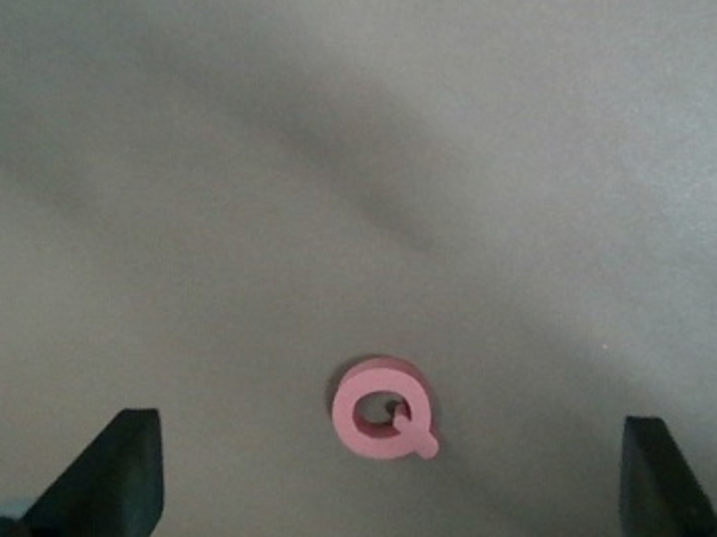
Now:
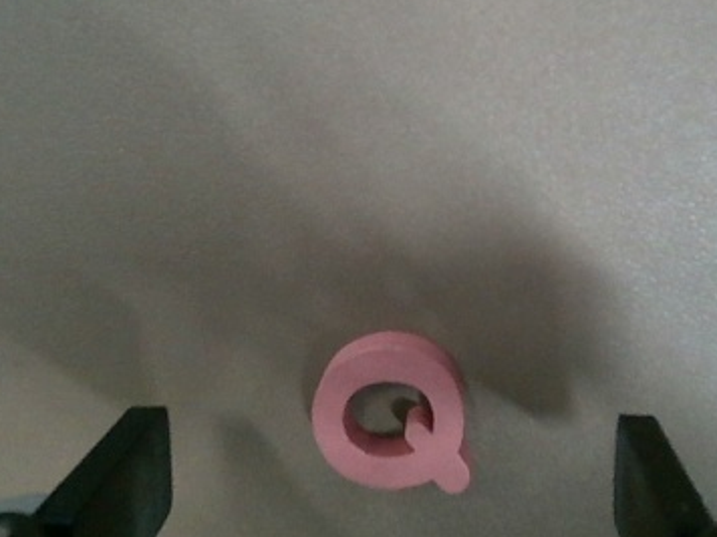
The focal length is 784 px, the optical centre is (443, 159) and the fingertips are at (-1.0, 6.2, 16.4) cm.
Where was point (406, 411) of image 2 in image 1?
[394, 408]
